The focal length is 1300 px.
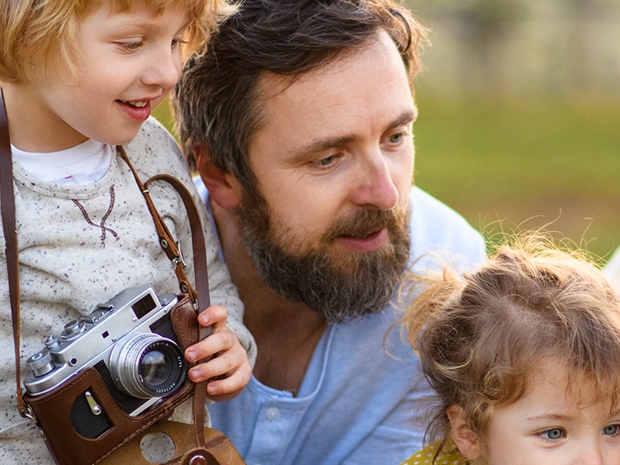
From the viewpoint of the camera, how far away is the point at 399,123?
289 cm

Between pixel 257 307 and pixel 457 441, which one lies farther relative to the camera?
pixel 257 307

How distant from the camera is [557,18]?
24.0 m

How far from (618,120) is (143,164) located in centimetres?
1716

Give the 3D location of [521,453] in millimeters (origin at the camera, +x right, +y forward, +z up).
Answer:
(399, 2429, -418)

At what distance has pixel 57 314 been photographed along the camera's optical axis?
257 centimetres

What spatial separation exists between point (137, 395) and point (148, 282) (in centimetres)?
25

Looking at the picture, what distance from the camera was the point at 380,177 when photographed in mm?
2844

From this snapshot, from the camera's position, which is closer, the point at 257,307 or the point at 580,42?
the point at 257,307

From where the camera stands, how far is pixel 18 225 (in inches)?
97.5

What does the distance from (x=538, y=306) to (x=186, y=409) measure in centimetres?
76

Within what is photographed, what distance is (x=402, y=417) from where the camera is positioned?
3059mm

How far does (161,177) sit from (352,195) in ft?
1.40

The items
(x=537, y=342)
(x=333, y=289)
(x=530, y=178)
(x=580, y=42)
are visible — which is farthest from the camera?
(x=580, y=42)

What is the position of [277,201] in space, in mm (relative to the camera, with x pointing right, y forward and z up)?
(-71, 2958, 69)

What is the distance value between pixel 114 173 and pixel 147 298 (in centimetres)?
26

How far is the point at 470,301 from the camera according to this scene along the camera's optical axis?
2562 mm

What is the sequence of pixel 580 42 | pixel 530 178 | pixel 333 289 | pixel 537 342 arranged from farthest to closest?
pixel 580 42, pixel 530 178, pixel 333 289, pixel 537 342

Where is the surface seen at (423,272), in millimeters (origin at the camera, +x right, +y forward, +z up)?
(267, 3054, -94)

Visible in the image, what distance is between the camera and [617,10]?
971 inches

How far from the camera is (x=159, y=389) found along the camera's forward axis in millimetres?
2512

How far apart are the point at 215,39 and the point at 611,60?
998 inches

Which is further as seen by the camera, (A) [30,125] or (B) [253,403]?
(B) [253,403]
